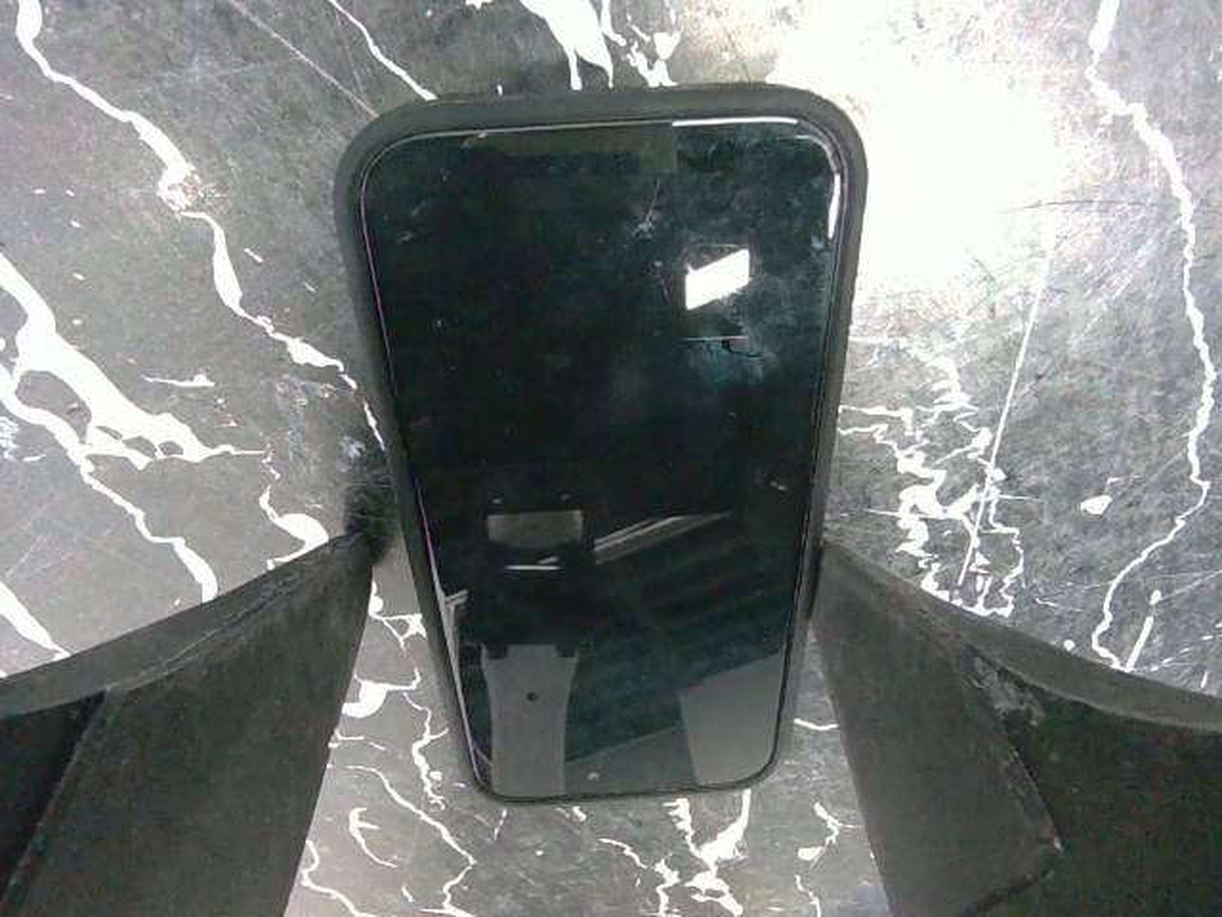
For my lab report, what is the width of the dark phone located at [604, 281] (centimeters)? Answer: roughly 7.5 cm
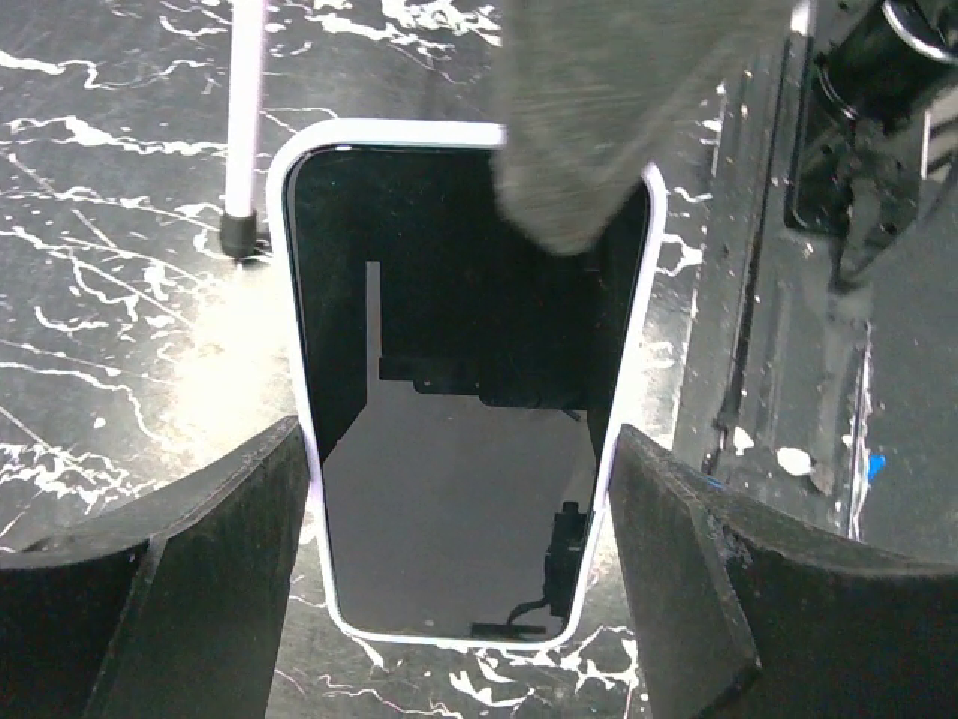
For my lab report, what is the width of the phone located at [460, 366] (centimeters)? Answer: roughly 7.0 cm
